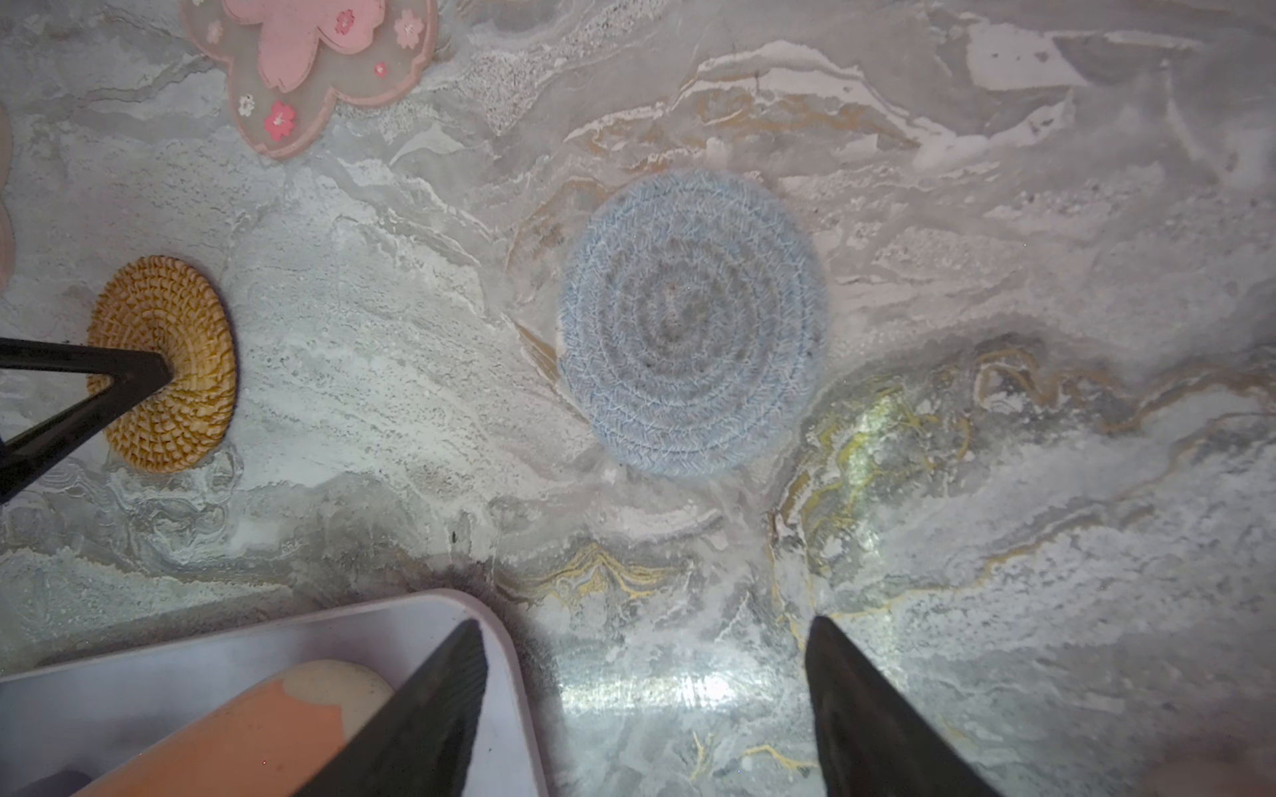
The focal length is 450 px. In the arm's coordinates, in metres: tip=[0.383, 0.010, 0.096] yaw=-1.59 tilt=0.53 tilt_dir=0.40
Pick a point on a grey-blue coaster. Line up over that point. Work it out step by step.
Grey-blue coaster: pixel (694, 323)
Spot straight below the gripper: (690, 533)
Gap right in the image: about 0.002 m
Gap up in the image: about 0.077 m
Image right, in the arm's axes = (cos(yaw), sin(yaw)) = (cos(-1.59), sin(-1.59)) = (-0.019, -1.000)
Image up, in the arm's axes = (-sin(yaw), cos(yaw)) = (1.000, -0.019)
Move = gap right * image right + gap up * image up = 0.002 * (-0.019, -1.000) + 0.077 * (1.000, -0.019) = (0.077, -0.003) m
Target = tip + move = (0.383, 0.010) + (0.077, -0.003) = (0.460, 0.007) m
Distance to move = sqrt(0.077^2 + (-0.003)^2) = 0.077 m
Already lined up (within 0.02 m)? 0.077 >= 0.02, so no
